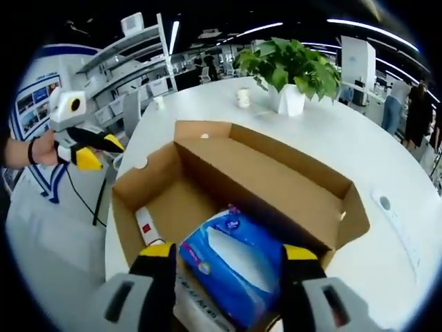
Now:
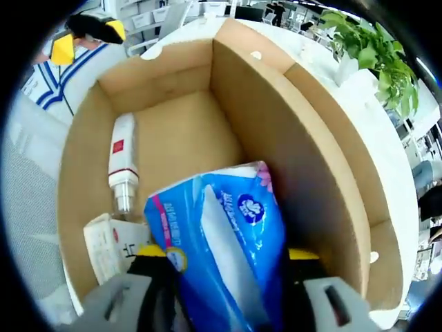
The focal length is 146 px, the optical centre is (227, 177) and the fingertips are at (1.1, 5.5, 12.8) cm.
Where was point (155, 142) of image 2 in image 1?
[167, 220]
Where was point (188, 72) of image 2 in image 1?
[168, 167]
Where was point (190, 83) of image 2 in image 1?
[172, 174]
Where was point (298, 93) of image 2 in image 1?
[243, 146]
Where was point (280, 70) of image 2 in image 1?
[225, 134]
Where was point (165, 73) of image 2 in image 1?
[154, 173]
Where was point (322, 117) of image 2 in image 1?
[268, 154]
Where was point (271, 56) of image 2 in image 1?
[214, 129]
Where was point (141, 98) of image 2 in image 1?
[145, 194]
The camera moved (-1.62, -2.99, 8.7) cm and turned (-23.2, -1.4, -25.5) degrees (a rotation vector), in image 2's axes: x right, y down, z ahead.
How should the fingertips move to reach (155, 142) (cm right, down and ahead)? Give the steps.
In image 1: (167, 220)
Lens distortion: large, but it has little effect on this depth
With the camera's turn undone = (167, 220) rotated by (23.2, 1.4, 25.5) degrees = (172, 133)
Disparity in x = 172 − 155 = 17 px
Pixels from centre = 172 − 227 = -55 px
Depth = (focal length × move right − pixels from centre × move ahead) / disparity = (146 × (-1.62) − (-55) × 8.7) / 17 = (-236.52 − (-478.5)) / 17 = 241.98 / 17 = 14.2 cm
Right of the camera ≈ -7.9 cm
Down from the camera ≈ -3.8 cm
Offset = (right, down, depth) − fingertips = (-7.9, -3.8, 14.2) − (1.1, 5.5, 12.8) = (-9.0, -9.3, 1.4) cm
If I closed now, would that point be between the fingertips? no
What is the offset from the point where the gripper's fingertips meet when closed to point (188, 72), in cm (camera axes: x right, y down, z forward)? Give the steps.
In image 1: (168, 167)
Lens distortion: too large to triangulate
Estimated depth ≈ 14.8 cm
Right of the camera ≈ -5.1 cm
Down from the camera ≈ -13.6 cm
Offset = (right, down, depth) − fingertips = (-5.1, -13.6, 14.8) − (1.1, 5.5, 12.8) = (-6.2, -19.1, 2.0) cm
If I closed now, would that point be between the fingertips? no
